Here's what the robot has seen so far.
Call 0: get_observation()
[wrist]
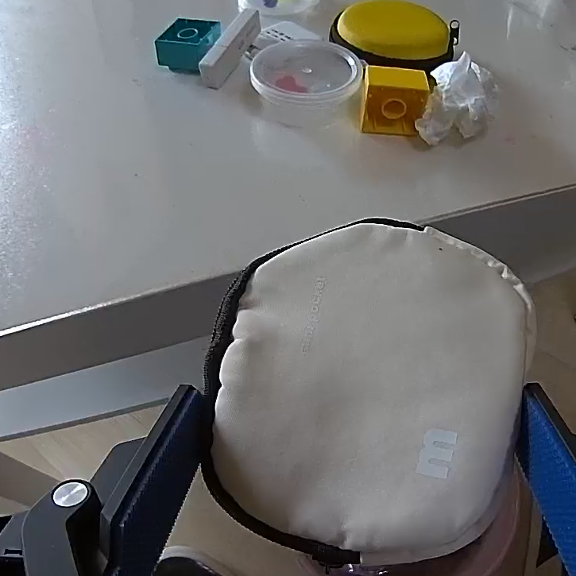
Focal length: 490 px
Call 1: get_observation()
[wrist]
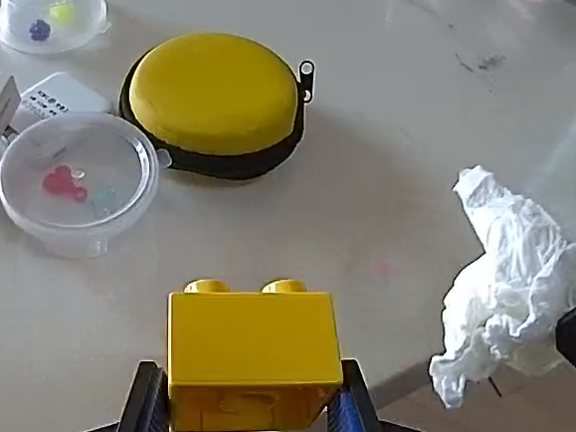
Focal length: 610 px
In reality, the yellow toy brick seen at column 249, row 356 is 3.2 cm wide.
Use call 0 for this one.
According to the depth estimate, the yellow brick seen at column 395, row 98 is 23.9 cm from the camera.
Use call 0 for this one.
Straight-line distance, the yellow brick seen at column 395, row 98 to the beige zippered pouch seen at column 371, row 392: 17.5 cm.
